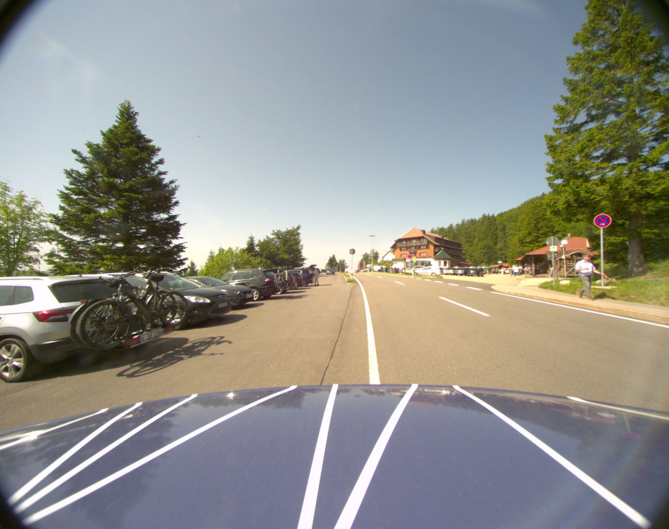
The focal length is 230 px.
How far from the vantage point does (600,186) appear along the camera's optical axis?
1398 centimetres

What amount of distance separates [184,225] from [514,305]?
57.9ft

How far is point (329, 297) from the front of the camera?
12.6 m

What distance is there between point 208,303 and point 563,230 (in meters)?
89.7

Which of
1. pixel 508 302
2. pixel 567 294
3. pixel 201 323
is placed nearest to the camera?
pixel 201 323

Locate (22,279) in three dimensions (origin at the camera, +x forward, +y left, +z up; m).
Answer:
(7.27, 9.70, -0.38)

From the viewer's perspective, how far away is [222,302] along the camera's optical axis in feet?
22.9

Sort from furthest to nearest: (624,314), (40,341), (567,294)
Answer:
(567,294) > (624,314) > (40,341)

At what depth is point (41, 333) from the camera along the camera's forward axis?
348 cm

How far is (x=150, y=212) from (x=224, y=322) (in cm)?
1026

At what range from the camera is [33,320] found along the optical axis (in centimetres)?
344

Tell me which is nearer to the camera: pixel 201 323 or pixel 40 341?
pixel 40 341

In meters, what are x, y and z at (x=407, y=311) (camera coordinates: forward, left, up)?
(8.35, -2.55, -1.58)

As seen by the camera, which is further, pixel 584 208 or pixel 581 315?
pixel 584 208

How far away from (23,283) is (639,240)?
28.2 m

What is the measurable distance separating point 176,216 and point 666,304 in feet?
75.1

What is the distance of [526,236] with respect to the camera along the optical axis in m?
68.5

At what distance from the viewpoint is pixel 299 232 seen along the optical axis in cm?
4285

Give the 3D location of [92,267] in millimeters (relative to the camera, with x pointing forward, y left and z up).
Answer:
(11324, 11732, -19)

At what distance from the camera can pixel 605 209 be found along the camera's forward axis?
41.7 feet

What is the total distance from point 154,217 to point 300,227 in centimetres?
2912

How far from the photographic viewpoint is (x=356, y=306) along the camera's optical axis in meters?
9.74

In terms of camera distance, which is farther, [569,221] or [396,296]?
[569,221]
